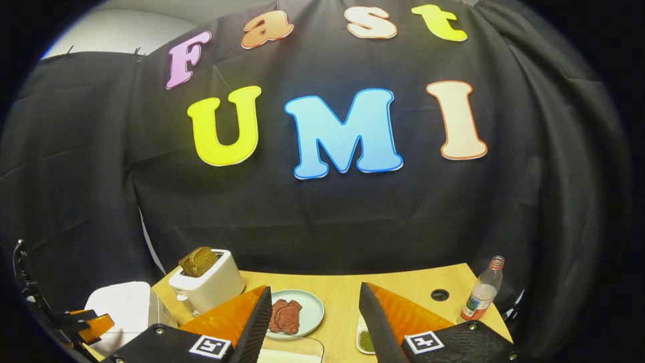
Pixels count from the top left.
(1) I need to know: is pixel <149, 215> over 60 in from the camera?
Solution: no
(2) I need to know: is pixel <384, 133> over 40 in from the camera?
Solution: no
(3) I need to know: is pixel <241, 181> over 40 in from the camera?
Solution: no
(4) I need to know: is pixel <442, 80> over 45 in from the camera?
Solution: no
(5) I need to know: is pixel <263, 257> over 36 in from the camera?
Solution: no
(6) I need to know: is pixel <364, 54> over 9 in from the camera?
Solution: yes
